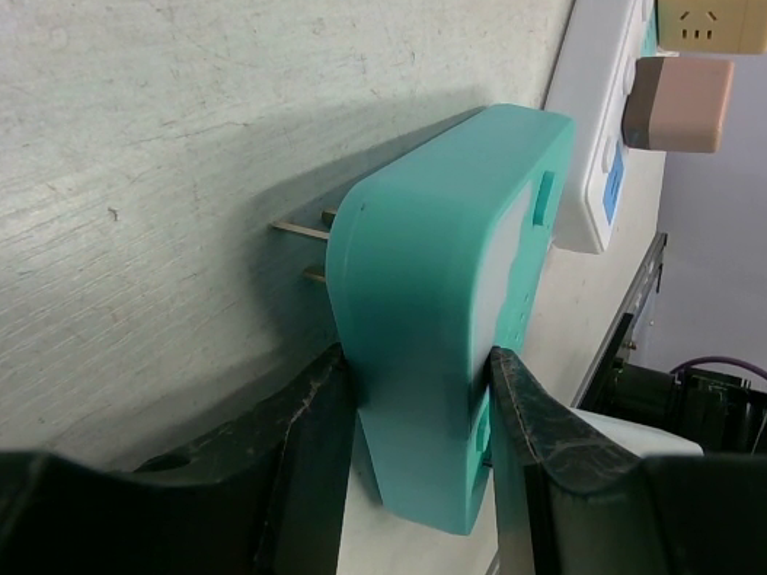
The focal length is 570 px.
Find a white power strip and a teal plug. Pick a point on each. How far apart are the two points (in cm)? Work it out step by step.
White power strip: pixel (614, 6), depth: about 26.6 cm
Teal plug: pixel (440, 239), depth: about 10.7 cm
Difference across the image: about 14.9 cm
Depth difference = 26.6 - 10.7 = 15.9 cm
Total distance = sqrt(difference across the image^2 + depth difference^2) = sqrt(14.9^2 + 15.9^2) = 21.8 cm
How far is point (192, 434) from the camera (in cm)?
12.1
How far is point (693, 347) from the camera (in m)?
0.84
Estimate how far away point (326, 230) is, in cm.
14.6
